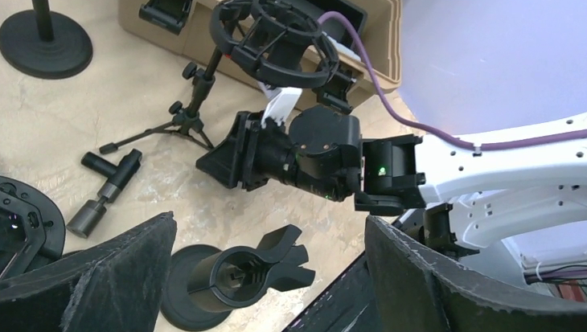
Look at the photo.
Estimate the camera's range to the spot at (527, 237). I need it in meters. 0.785 m
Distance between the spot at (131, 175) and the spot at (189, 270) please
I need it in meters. 0.148 m
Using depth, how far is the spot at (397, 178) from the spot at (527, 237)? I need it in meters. 0.617 m
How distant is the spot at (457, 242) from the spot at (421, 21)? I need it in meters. 0.491 m
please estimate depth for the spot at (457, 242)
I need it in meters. 0.502 m
